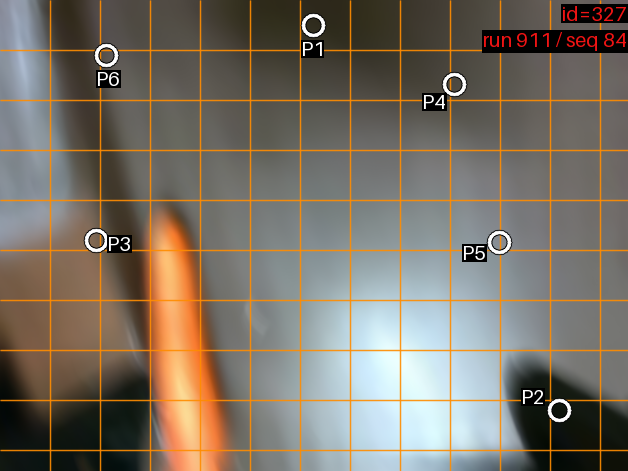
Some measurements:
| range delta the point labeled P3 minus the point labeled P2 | 15 centimetres. |
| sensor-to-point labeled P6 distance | 20 centimetres. |
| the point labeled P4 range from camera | 19 centimetres. |
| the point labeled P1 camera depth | 19 centimetres. |
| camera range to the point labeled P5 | 21 centimetres. |
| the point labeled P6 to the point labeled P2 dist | 22 centimetres. |
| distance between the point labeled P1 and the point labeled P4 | 7 centimetres. |
